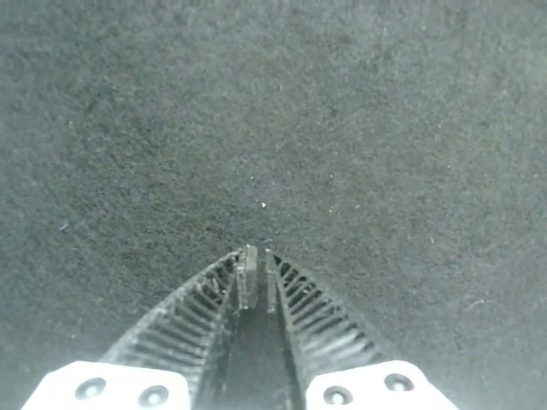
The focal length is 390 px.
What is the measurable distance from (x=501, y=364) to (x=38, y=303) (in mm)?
156

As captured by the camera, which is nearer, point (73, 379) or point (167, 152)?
point (73, 379)

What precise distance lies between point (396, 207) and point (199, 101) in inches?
3.05

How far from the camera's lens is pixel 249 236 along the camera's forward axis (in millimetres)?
133

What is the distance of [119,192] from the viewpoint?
0.135 meters

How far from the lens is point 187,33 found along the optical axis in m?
0.139

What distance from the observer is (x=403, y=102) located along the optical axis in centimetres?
13.4

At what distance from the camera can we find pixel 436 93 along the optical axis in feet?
0.441

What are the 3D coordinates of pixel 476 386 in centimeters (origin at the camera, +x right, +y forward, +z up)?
(6.7, 12.6, -6.1)

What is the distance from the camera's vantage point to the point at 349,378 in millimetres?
75

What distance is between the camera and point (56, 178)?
0.447 feet

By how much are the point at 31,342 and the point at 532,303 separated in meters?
0.168

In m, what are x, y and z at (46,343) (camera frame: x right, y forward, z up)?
(-0.076, 0.132, -0.049)

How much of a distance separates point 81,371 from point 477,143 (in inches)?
5.20

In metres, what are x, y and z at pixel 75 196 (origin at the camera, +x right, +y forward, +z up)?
(-0.068, 0.136, 0.001)

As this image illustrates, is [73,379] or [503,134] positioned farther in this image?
[503,134]

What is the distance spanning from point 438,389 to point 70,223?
13.5 centimetres

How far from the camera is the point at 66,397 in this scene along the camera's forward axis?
0.227ft

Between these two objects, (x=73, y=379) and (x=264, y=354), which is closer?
(x=73, y=379)

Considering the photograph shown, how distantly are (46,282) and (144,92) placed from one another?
7.4 centimetres

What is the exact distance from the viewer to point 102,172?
0.136 meters
